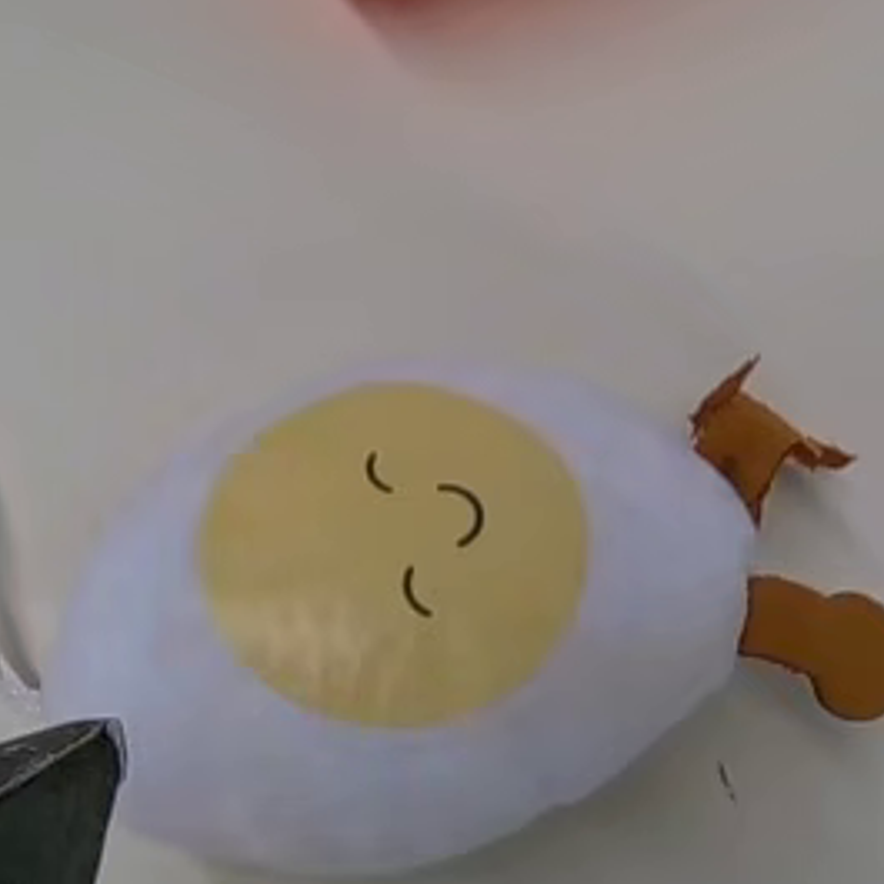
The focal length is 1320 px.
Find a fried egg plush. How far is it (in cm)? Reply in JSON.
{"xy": [405, 612], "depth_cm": 15.6}
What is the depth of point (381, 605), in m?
0.155
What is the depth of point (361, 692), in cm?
15.4
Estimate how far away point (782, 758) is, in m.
0.187
